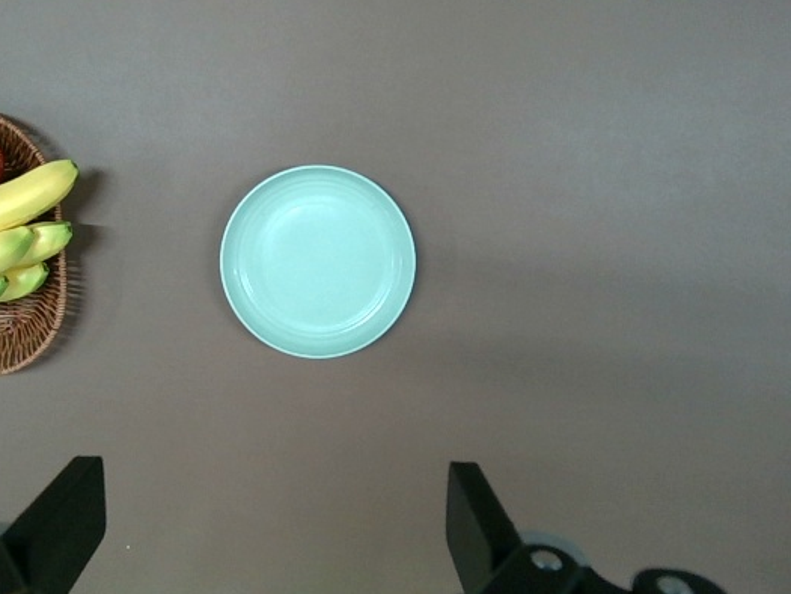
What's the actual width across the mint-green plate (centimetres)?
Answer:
19.9
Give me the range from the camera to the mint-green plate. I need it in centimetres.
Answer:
60.9
